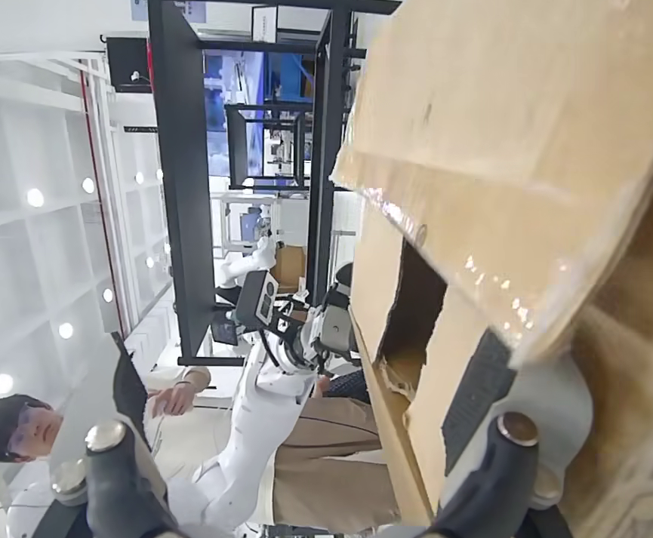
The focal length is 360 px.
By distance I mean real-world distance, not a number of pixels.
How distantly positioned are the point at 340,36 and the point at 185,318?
65.1cm

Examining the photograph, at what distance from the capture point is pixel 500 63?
11.9 centimetres

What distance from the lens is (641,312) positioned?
0.265ft

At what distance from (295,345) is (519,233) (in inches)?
15.74

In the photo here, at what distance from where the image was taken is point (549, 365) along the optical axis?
0.080m

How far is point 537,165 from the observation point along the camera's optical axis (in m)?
0.095

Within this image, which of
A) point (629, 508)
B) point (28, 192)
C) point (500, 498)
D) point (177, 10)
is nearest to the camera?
point (500, 498)

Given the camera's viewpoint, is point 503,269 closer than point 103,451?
No

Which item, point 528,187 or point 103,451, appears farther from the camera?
point 528,187

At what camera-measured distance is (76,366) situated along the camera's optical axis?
421.1 cm

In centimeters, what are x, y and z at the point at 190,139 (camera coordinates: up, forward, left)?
(28.1, 81.3, 30.7)

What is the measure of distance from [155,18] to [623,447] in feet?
2.724

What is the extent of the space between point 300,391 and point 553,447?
50.4 centimetres

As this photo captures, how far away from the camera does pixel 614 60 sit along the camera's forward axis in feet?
0.252

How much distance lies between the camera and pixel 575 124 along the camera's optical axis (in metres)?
0.085

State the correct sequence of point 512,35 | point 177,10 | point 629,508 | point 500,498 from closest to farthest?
point 500,498 < point 629,508 < point 512,35 < point 177,10

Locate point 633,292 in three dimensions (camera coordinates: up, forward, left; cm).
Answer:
(-0.6, 8.3, -7.2)

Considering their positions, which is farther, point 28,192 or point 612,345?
point 28,192

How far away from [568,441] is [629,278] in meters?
0.041

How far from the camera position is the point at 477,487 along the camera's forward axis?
6.5 centimetres

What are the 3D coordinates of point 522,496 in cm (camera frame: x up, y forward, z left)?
(-4.2, 6.4, -3.6)

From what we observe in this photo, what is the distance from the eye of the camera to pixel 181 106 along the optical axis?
0.747 metres
